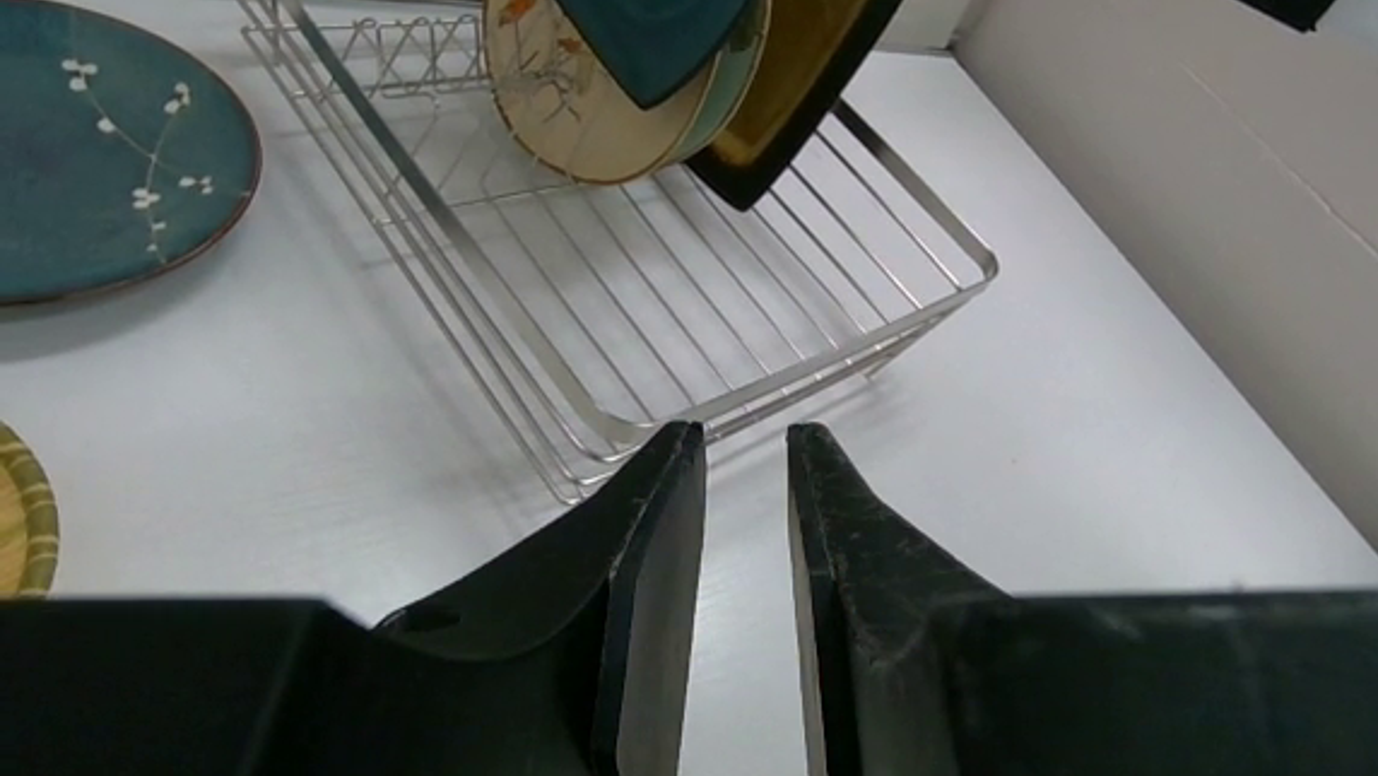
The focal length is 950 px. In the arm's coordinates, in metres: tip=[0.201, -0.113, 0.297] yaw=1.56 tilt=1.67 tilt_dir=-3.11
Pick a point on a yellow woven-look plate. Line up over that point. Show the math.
Yellow woven-look plate: pixel (30, 514)
Spot straight below the gripper: below the picture
Gap right in the picture: about -0.175 m
Gap up in the picture: about 0.103 m
Picture right, in the arm's axes = (cos(yaw), sin(yaw)) = (cos(1.56), sin(1.56)) = (0.011, 1.000)
Picture up, in the arm's axes = (-sin(yaw), cos(yaw)) = (-1.000, 0.011)
Move = gap right * picture right + gap up * picture up = -0.175 * (0.011, 1.000) + 0.103 * (-1.000, 0.011) = (-0.105, -0.174) m
Goal = tip + move = (0.201, -0.113) + (-0.105, -0.174) = (0.096, -0.287) m
Length of the move = sqrt((-0.105)^2 + (-0.174)^2) = 0.203 m
Lined up before the move (within 0.02 m)? 0.203 >= 0.02, so no
